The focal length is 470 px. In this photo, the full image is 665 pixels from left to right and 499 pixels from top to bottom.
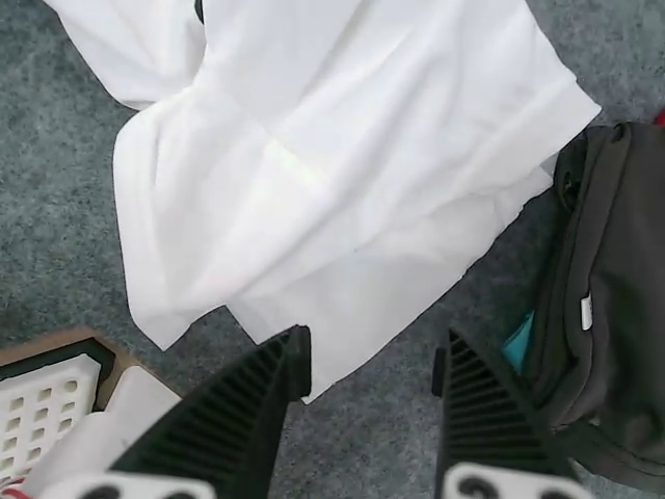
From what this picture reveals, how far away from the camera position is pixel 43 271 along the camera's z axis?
0.653 ft

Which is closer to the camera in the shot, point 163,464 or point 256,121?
point 163,464

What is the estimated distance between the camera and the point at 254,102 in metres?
0.203

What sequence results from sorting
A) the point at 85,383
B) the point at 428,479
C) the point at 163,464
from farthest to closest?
the point at 428,479 > the point at 85,383 > the point at 163,464

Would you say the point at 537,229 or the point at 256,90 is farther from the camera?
the point at 537,229

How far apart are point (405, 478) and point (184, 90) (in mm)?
231

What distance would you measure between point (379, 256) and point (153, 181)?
0.360 feet

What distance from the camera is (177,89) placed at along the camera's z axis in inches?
7.71

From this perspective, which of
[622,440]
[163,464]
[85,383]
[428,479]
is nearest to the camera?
[163,464]

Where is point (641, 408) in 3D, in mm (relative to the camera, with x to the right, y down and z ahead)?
(144, 76, 226)

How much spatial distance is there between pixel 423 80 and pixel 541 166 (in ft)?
0.265

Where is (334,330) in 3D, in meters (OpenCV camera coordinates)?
(-0.004, 0.041, 0.236)

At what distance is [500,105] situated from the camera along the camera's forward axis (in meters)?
0.224

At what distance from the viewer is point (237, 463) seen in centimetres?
8.3

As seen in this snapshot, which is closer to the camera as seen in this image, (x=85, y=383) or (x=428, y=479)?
(x=85, y=383)

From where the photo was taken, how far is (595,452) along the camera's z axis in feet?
0.775

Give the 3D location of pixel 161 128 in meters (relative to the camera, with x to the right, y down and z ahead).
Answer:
(-0.075, -0.050, 0.195)

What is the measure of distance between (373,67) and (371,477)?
213mm

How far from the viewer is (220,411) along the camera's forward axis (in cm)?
9.3

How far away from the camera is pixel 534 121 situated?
0.740 ft

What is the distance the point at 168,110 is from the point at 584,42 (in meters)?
0.205

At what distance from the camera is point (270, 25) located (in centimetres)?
19.5

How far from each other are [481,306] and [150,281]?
0.552 feet
